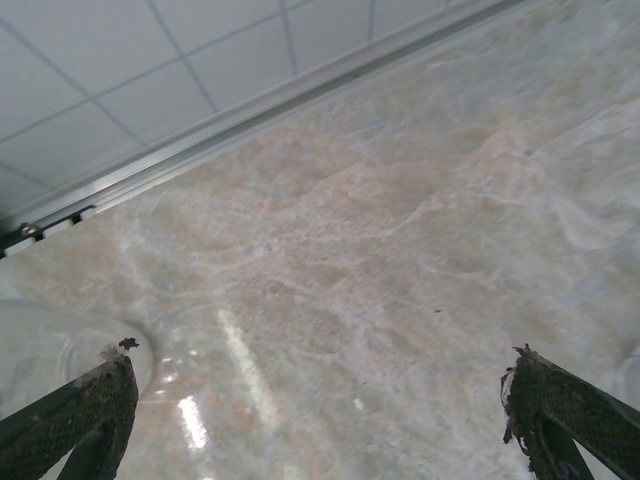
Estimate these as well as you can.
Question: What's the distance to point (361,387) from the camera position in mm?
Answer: Point (361,387) appears at a camera distance of 226 millimetres.

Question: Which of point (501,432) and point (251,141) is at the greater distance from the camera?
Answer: Comparing point (501,432) with point (251,141), the object at greater depth is point (251,141).

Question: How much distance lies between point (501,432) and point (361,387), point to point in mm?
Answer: Taking depth into account, point (501,432) and point (361,387) are 81 millimetres apart.

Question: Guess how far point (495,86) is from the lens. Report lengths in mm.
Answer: From where the picture was taken, point (495,86) is about 258 millimetres away.

